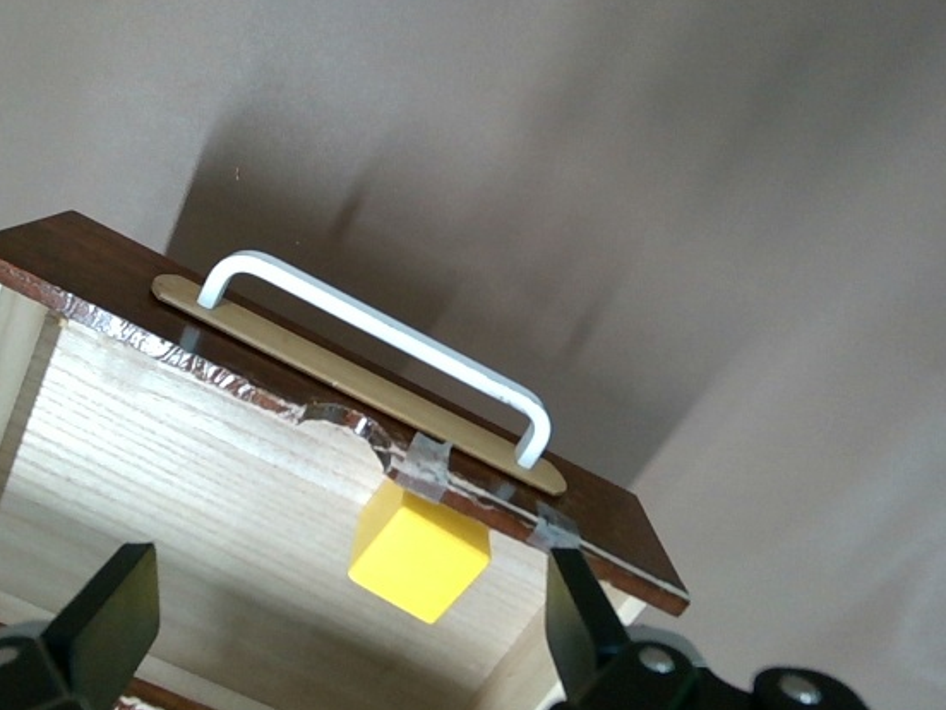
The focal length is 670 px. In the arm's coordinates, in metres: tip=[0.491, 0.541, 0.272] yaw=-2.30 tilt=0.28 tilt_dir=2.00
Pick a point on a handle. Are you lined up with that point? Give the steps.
Handle: pixel (257, 264)
Going straight down, the gripper lands at: (408, 351)
Offset right in the image ≈ -0.062 m
Offset up in the image ≈ 0.037 m
Image right, in the arm's axes = (cos(yaw), sin(yaw)) = (cos(-2.30), sin(-2.30)) = (-0.666, -0.746)
Image up, in the arm's axes = (-sin(yaw), cos(yaw)) = (0.746, -0.666)
Move = offset right × image right + offset up × image up = -0.062 × (-0.666, -0.746) + 0.037 × (0.746, -0.666) = (0.069, 0.022) m
New position = tip + move = (0.491, 0.541) + (0.069, 0.022) = (0.560, 0.563) m
Length of the move = √(0.069² + 0.022²) = 0.072 m
Lined up (within 0.02 m)? 0.072 ≥ 0.02, so no
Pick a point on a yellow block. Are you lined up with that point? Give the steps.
Yellow block: pixel (419, 553)
Going straight down, the gripper lands at: (408, 351)
Offset right in the image ≈ 0.007 m
Offset up in the image ≈ -0.092 m
Image right, in the arm's axes = (cos(yaw), sin(yaw)) = (cos(-2.30), sin(-2.30)) = (-0.666, -0.746)
Image up, in the arm's axes = (-sin(yaw), cos(yaw)) = (0.746, -0.666)
Move = offset right × image right + offset up × image up = 0.007 × (-0.666, -0.746) + (-0.092) × (0.746, -0.666) = (-0.073, 0.056) m
New position = tip + move = (0.491, 0.541) + (-0.073, 0.056) = (0.418, 0.597) m
Length of the move = √((-0.073)² + 0.056²) = 0.092 m
Lined up (within 0.02 m)? 0.092 ≥ 0.02, so no
